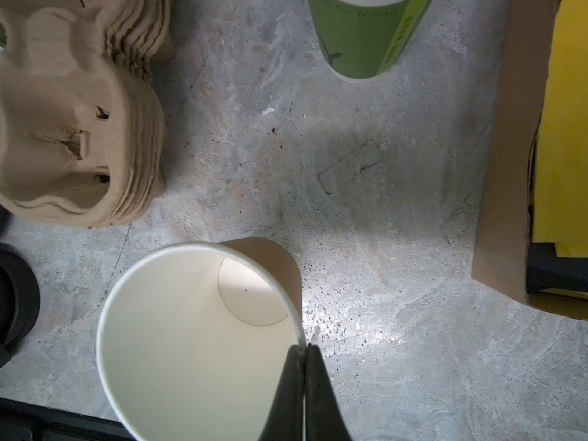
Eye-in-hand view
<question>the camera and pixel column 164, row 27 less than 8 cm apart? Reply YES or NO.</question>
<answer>NO</answer>
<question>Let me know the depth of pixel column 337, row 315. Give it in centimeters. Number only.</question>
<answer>21.1</answer>
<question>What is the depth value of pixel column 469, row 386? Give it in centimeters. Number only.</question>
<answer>19.6</answer>
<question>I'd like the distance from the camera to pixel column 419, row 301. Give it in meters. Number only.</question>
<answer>0.200</answer>
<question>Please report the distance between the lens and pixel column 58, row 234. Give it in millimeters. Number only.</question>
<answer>254</answer>
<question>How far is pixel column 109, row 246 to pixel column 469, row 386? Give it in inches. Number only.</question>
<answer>13.3</answer>
